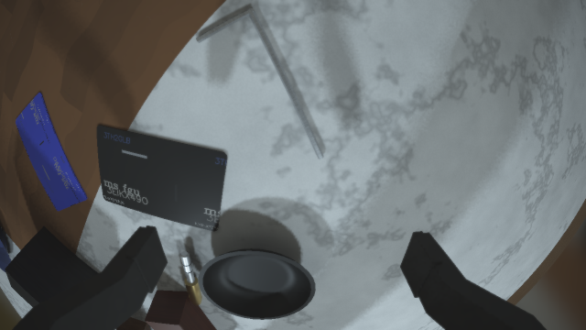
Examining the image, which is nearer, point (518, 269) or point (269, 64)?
point (269, 64)

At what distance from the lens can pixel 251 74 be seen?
10.8 centimetres

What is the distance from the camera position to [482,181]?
0.14 m

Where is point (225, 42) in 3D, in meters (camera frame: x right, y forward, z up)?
(-0.031, 0.101, 0.057)

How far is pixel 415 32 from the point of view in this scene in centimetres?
10.1

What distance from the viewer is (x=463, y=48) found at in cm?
10.3

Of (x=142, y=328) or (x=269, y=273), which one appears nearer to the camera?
(x=269, y=273)

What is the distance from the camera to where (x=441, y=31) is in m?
0.10

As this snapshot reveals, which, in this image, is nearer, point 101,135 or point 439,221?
point 101,135

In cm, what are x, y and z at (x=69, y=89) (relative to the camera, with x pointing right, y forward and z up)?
(-13.8, 10.0, 4.7)

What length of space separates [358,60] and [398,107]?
0.109ft

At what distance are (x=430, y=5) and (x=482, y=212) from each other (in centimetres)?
15.8

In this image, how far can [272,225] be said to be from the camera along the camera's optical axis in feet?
0.47

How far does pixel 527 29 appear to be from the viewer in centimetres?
9.4

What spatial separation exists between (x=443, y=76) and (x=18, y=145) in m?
0.31

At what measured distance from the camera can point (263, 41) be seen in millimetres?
100

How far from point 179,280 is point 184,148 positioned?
115 mm
